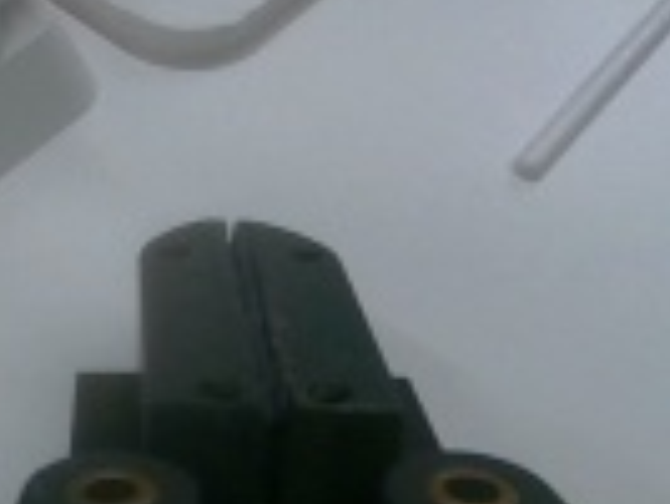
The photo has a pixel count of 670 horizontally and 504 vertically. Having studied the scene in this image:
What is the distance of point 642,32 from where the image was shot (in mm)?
159

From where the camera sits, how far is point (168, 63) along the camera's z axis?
141 millimetres

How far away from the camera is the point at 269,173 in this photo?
5.26 inches

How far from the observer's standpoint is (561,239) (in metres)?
0.14

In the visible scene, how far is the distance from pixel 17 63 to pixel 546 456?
0.236 feet

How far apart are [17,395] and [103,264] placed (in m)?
0.02

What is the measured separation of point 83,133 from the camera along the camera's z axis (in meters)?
0.13

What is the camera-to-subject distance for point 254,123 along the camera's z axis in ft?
0.45

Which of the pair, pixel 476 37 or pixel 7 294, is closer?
pixel 7 294

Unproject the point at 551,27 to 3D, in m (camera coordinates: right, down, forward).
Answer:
(0.029, -0.031, 0.157)

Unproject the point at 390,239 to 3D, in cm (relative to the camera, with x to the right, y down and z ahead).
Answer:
(0.6, -0.1, 13.1)

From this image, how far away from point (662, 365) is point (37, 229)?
71 millimetres

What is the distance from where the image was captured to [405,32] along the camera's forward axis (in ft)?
0.50

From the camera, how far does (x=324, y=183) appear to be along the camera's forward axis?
0.440ft

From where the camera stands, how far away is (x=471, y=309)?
0.13 metres

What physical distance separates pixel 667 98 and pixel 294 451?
0.10 meters

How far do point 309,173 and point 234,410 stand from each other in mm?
62

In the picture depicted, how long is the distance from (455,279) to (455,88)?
30 mm

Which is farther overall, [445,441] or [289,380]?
[445,441]

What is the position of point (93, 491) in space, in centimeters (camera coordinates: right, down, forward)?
(-1.6, 1.6, 6.9)

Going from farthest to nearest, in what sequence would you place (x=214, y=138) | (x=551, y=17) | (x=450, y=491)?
(x=551, y=17), (x=214, y=138), (x=450, y=491)

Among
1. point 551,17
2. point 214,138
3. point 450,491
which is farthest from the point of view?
point 551,17
